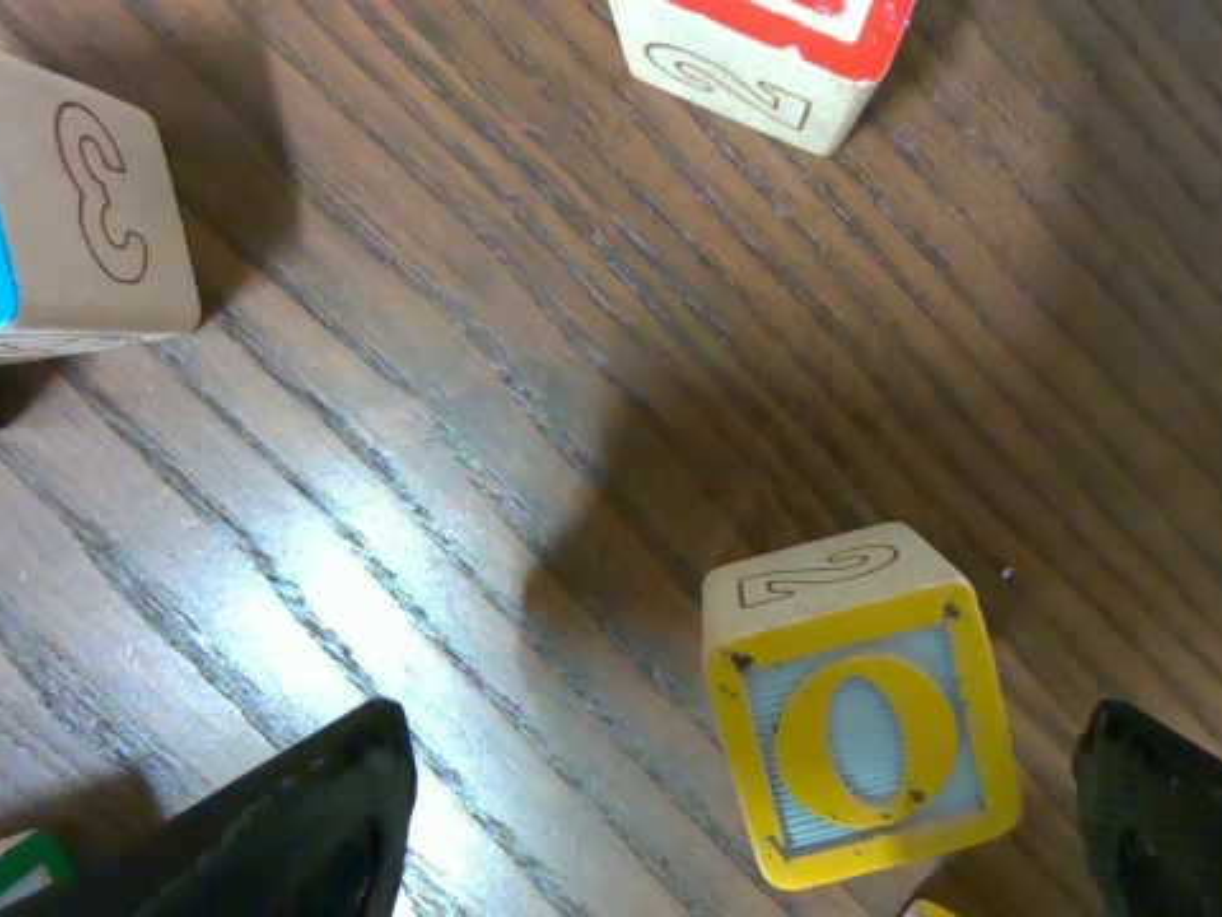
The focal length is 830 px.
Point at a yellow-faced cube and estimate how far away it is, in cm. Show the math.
Location: (846, 648)
Endpoints: (725, 737), (993, 668)
Apparent size = √((993 − 725)² + (737 − 668)²) = 277 px
Physical size ≈ 3.0 cm
Depth = focal length × physical size ÷ apparent size = 830 × 3.0 ÷ 277 = 9.0 cm
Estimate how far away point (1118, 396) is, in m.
0.116
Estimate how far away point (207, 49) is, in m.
0.107
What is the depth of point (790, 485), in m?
0.116
